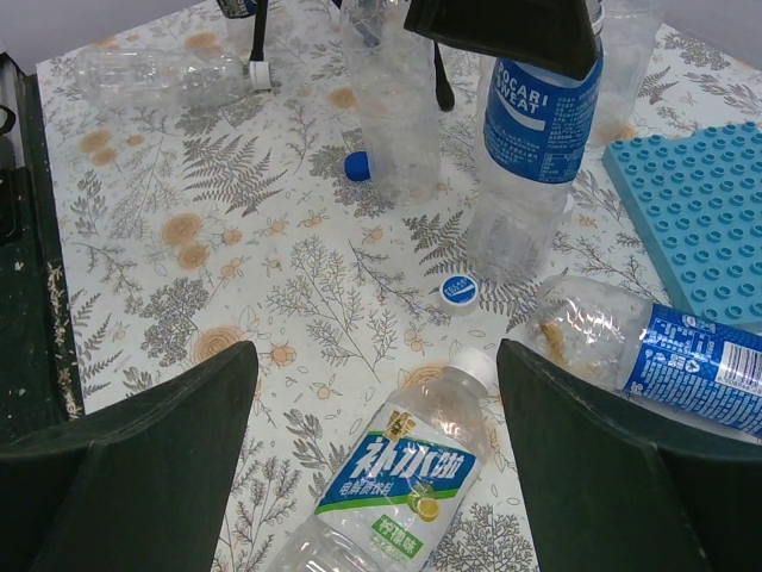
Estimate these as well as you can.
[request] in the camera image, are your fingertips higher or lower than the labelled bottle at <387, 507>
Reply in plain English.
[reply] In the camera image, the fingertips appear higher than the labelled bottle at <387, 507>.
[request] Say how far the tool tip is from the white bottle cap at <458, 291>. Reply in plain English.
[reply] Close to 8.4 inches.
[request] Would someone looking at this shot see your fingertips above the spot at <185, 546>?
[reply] Yes.
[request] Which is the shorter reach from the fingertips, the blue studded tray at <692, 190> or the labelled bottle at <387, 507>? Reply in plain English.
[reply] The labelled bottle.
